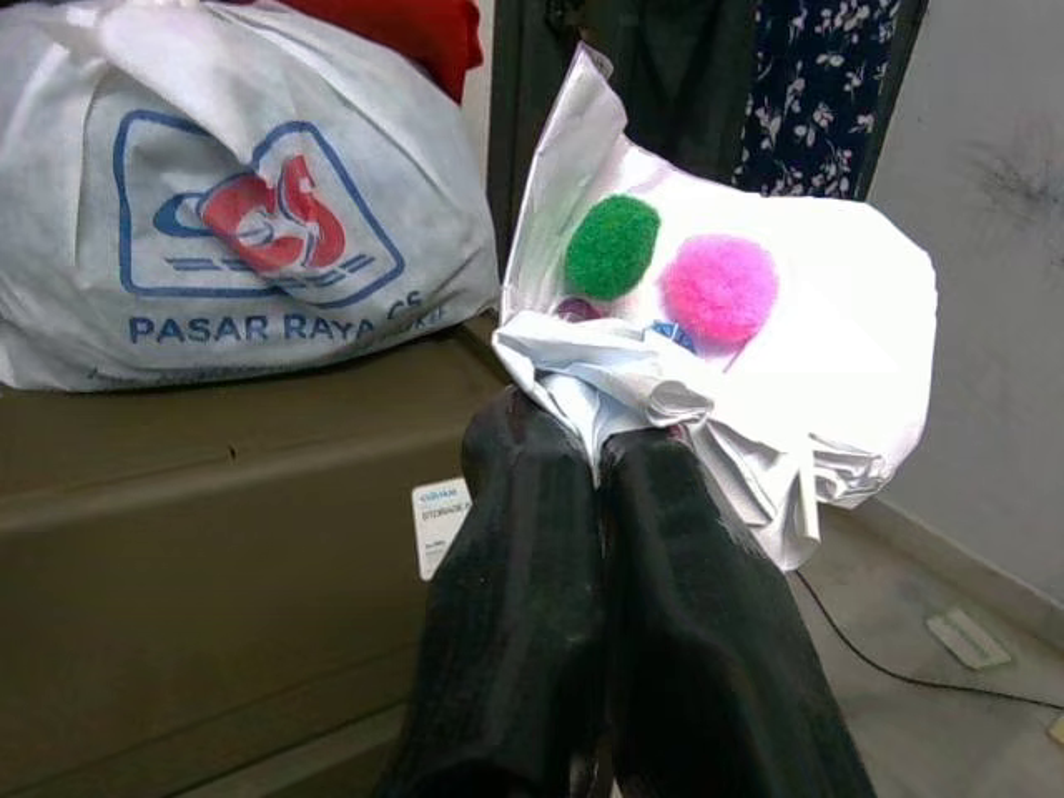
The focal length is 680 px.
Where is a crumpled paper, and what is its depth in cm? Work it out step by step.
Position in the image: (840, 341)
Edges: (521, 216), (918, 440)
Span in the image = sqrt((918 - 521)**2 + (440 - 216)**2) = 456 px
Physical span ~ 7.7 cm
Depth = focal length * physical span / span in the image = 680 * 7.7 / 456 = 11.5 cm
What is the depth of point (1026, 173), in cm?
107.1
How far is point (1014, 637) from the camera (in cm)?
115.2
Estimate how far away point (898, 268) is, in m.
0.130
